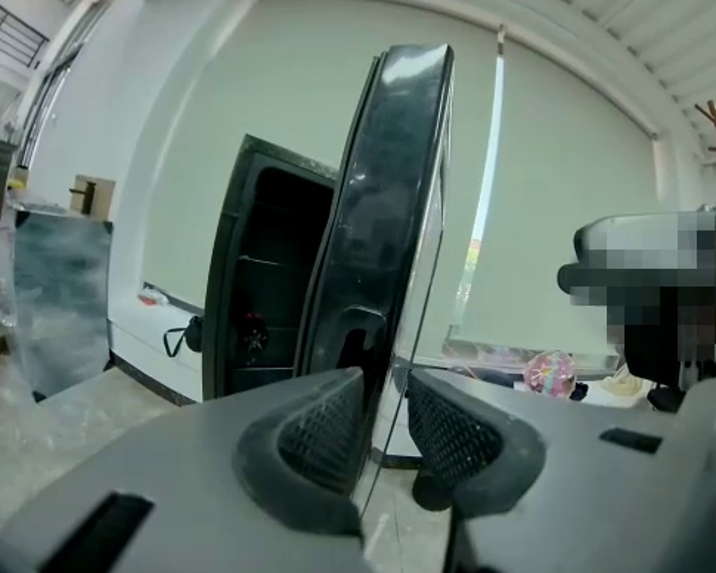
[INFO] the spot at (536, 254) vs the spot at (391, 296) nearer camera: The spot at (391, 296)
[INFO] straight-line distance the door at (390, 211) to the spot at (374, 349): 6.7 centimeters
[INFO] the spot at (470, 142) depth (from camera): 87.5 centimeters
